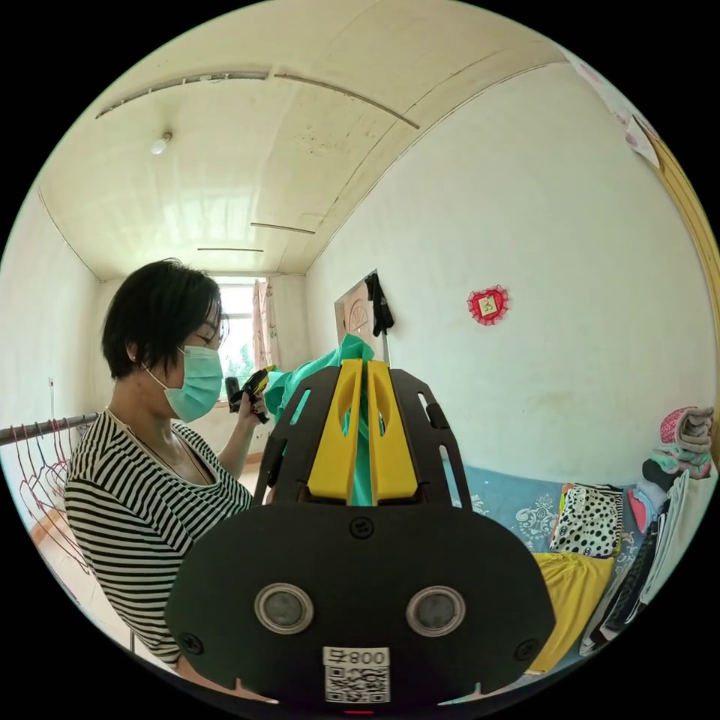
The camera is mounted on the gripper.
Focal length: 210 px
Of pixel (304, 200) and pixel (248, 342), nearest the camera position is pixel (304, 200).
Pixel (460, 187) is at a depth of 108 centimetres.
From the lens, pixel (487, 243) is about 105 centimetres away.
